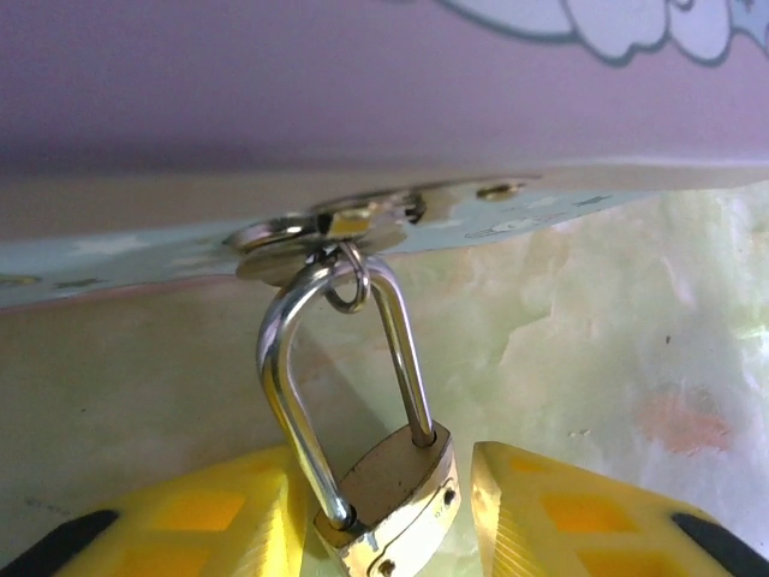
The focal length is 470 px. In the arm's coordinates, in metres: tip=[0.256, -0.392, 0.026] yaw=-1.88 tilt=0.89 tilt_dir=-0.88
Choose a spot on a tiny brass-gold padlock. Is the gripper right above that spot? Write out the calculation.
Tiny brass-gold padlock: pixel (391, 482)
Where the gripper would land: (389, 435)
Offset right in the image ≈ -0.003 m
Offset up in the image ≈ -0.008 m
Image right, in the arm's axes = (cos(yaw), sin(yaw)) = (cos(-1.88), sin(-1.88)) = (-0.304, -0.953)
Image up, in the arm's axes = (-sin(yaw), cos(yaw)) = (0.953, -0.304)
Move = offset right × image right + offset up × image up = -0.003 × (-0.304, -0.953) + (-0.008) × (0.953, -0.304) = (-0.007, 0.005) m
Target = tip + move = (0.256, -0.392) + (-0.007, 0.005) = (0.249, -0.387) m
Length of the move = √((-0.007)² + 0.005²) = 0.009 m
Lined up (within 0.02 m)? 0.009 < 0.02, so yes
